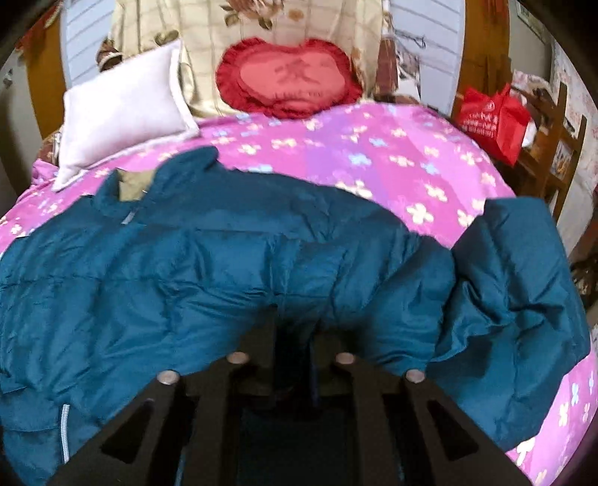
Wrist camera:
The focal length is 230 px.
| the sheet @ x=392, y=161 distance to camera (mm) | 329 |
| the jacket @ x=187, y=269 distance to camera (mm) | 127 |
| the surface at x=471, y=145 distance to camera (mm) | 356 |
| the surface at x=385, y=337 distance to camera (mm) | 118 |
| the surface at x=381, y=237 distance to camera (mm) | 168 |
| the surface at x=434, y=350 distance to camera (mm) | 109 |
